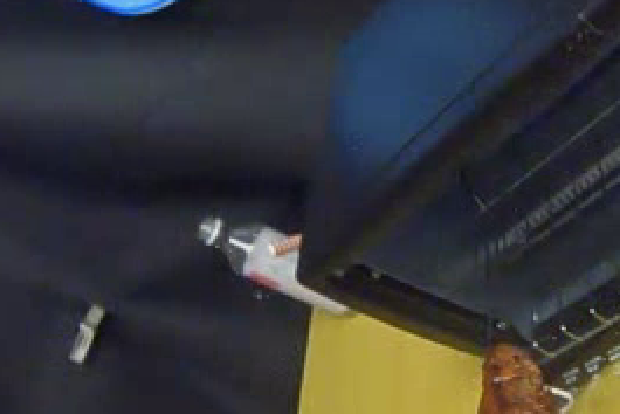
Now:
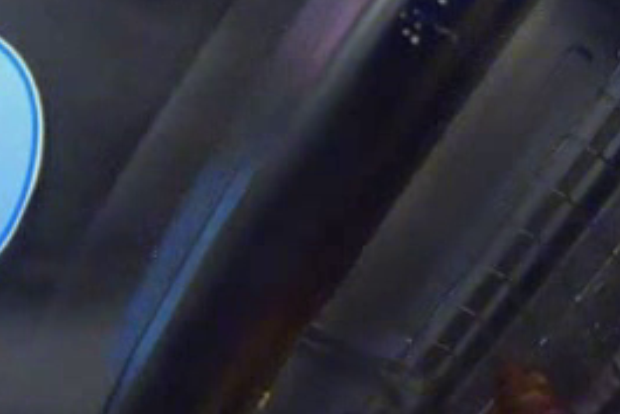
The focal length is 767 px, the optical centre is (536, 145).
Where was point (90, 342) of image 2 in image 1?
[248, 63]
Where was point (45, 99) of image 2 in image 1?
out of view
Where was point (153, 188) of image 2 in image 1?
out of view
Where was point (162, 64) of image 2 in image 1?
out of view
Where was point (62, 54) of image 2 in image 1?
out of view
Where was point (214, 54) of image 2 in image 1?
out of view
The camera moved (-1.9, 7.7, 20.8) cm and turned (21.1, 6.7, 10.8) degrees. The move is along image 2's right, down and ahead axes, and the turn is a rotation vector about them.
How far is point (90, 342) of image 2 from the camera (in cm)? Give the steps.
Same point in image 1: (248, 63)
Lens distortion: too large to triangulate
Depth by eye ≈ 64.2 cm
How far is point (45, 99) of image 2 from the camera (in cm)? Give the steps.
Same point in image 1: out of view, so can't triangulate
Depth by eye ≈ 59.0 cm
